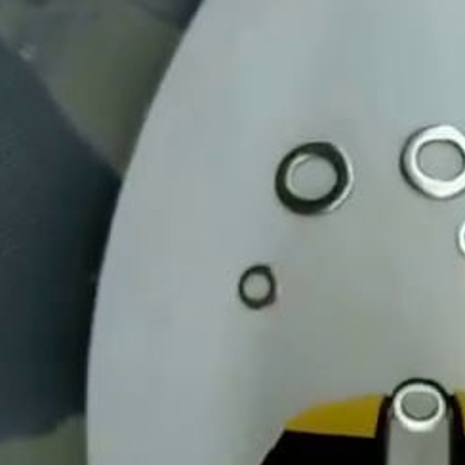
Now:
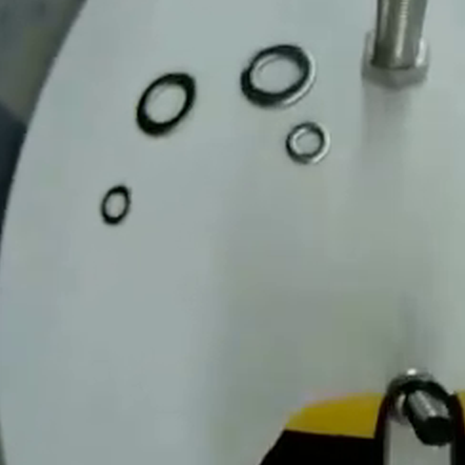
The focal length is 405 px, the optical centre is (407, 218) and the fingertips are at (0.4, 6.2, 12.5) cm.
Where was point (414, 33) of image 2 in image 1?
out of view
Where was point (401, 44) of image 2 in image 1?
out of view
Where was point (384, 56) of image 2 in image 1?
out of view
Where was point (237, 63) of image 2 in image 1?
[389, 143]
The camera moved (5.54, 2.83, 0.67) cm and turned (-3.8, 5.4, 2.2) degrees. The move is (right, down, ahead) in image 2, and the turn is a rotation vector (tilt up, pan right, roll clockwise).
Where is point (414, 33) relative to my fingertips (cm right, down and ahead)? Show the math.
Match in image 1: out of view, so can't triangulate
Estimated depth ≈ 15.0 cm
Right of the camera ≈ 0.3 cm
Down from the camera ≈ -7.4 cm
From the fingertips = (right, down, depth) - fingertips = (0.3, -7.4, 15.0) - (0.4, 6.2, 12.5) = (-0.1, -13.6, 2.5) cm
Between the fingers? no
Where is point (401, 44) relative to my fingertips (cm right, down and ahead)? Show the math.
Match in image 1: out of view, so can't triangulate
Estimated depth ≈ 15.5 cm
Right of the camera ≈ -0.3 cm
Down from the camera ≈ -7.1 cm
From the fingertips = (right, down, depth) - fingertips = (-0.3, -7.1, 15.5) - (0.4, 6.2, 12.5) = (-0.7, -13.3, 3.0) cm
Between the fingers? no
